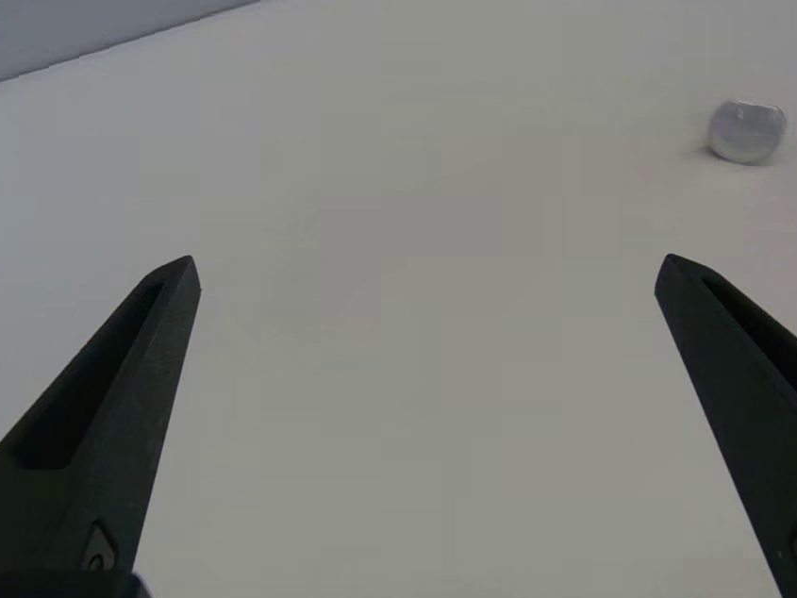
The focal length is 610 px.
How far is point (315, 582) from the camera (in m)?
0.256
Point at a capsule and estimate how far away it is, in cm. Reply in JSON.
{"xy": [745, 131], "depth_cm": 32.1}
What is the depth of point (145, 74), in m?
0.514
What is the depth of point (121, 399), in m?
0.082
